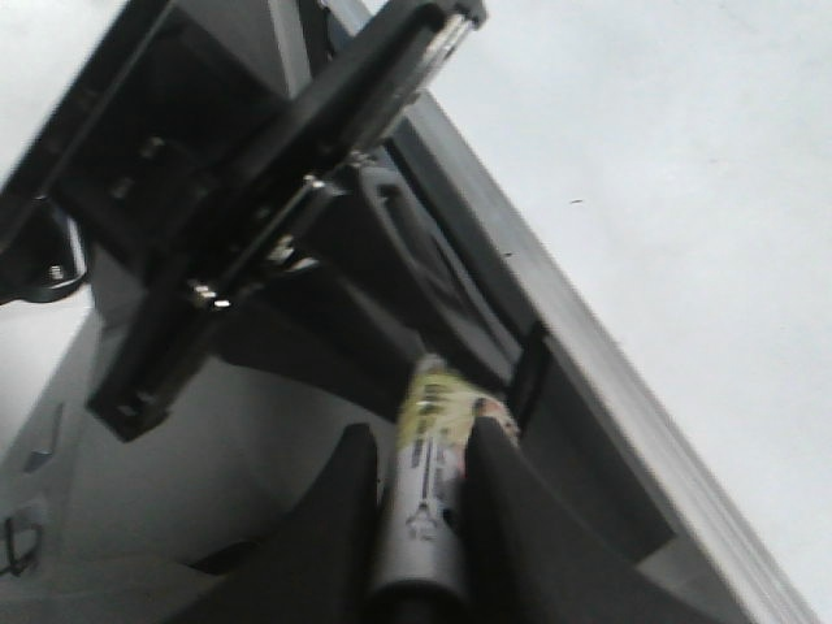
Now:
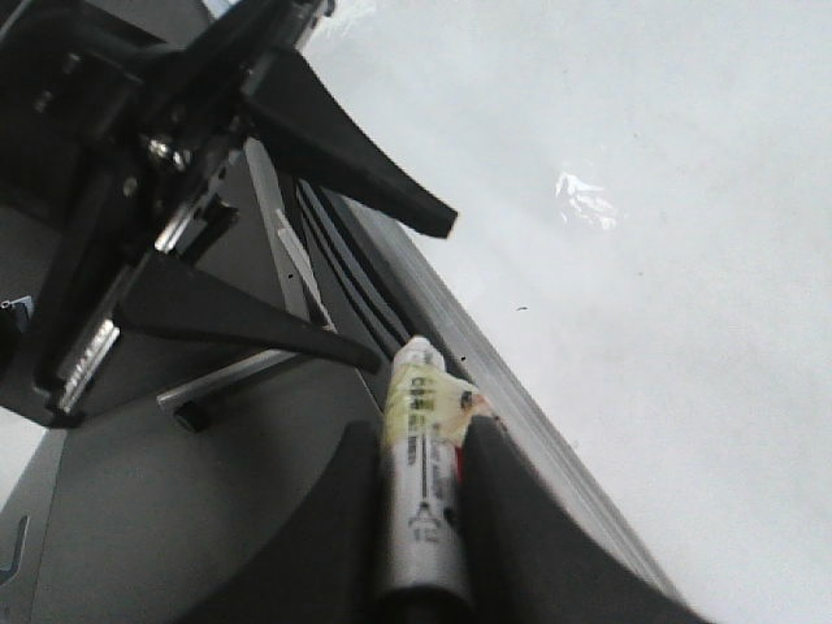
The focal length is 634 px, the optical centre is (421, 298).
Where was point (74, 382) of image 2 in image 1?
moved
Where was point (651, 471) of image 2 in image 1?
[707, 368]
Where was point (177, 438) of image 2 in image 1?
hidden
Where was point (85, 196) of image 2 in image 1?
moved
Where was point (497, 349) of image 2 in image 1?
[546, 243]
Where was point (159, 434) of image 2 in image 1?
hidden
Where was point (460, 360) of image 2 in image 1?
[506, 257]
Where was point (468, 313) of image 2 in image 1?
[517, 207]
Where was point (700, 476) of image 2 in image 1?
[760, 374]
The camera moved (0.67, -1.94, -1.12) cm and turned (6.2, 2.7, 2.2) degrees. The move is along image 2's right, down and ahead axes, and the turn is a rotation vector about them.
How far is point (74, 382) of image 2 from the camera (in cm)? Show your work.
Same point in image 1: it moved, so can't triangulate
Estimated depth ≈ 17.7 cm
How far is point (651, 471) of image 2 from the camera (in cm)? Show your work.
Same point in image 1: (707, 368)
Lens distortion: small
With the camera's turn undone = (707, 368) rotated by (-6.2, -2.7, -2.2) degrees = (680, 426)
Shift in y = 426 - 471 = -45 px
Pixels from centre = 426 - 298 = 128 px
Depth = (focal length · move down - pixels from centre · move ahead) / shift = (634 · (-1.94) - 128 · (-1.12)) / (-45) = (-1229.96 - (-143.36)) / (-45) = -1086.6 / (-45) = 24.1 cm
